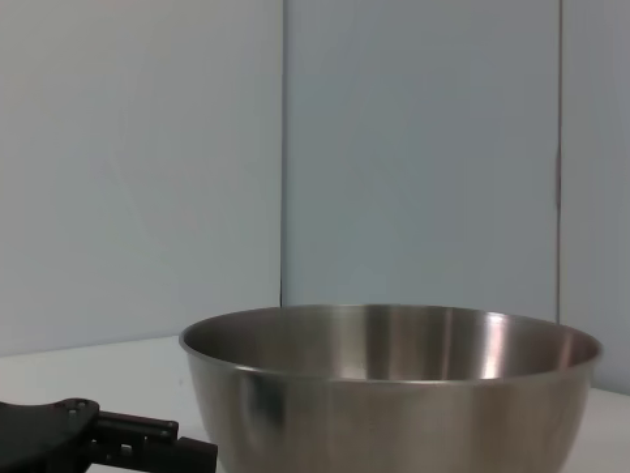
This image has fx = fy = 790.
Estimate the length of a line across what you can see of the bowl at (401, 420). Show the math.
True size ≈ 18.8 cm
Opposite edges: (204, 420), (579, 420)
Size in pixels = 579 - 204 = 375 px
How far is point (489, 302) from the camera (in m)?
0.793
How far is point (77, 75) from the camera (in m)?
0.846
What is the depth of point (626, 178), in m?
0.679
